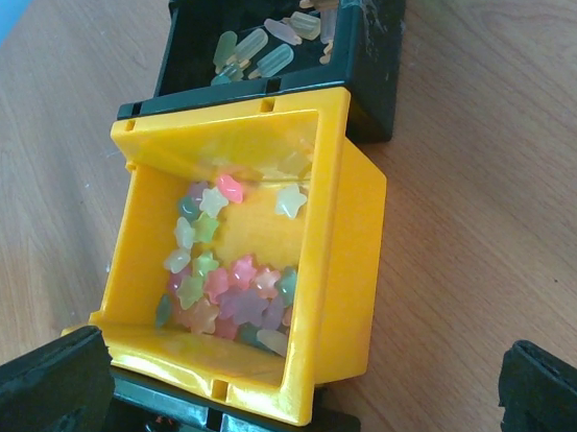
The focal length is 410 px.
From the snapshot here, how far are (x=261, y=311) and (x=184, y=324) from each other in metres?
0.057

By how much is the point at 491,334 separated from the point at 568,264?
43 millimetres

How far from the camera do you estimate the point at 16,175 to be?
45.2 centimetres

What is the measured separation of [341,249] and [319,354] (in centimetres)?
4.2

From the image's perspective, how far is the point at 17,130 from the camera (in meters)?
0.480

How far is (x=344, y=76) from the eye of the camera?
154 mm

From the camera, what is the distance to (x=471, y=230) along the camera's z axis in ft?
0.621

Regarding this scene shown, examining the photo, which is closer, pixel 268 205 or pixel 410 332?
pixel 410 332

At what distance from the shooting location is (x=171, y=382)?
16.3cm

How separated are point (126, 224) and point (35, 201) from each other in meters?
0.222

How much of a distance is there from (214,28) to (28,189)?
0.268 meters

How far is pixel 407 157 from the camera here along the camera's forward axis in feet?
0.708

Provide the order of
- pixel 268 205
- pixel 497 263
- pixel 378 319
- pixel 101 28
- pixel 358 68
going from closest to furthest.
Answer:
pixel 358 68 → pixel 497 263 → pixel 378 319 → pixel 268 205 → pixel 101 28

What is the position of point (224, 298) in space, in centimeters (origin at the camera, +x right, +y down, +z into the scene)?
(-3.7, 4.9, 24.4)

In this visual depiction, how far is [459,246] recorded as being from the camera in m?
0.190

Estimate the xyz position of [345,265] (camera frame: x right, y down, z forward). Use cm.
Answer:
(2.5, 2.1, 17.4)

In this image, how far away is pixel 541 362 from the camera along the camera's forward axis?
0.255 ft

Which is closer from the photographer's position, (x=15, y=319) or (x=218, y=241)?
(x=218, y=241)

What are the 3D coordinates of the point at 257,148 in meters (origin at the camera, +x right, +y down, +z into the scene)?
(-0.015, -0.033, 0.204)

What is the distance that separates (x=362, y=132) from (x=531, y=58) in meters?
0.089

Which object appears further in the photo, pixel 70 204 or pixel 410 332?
pixel 70 204

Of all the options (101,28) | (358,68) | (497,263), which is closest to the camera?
(358,68)

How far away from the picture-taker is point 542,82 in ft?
0.618
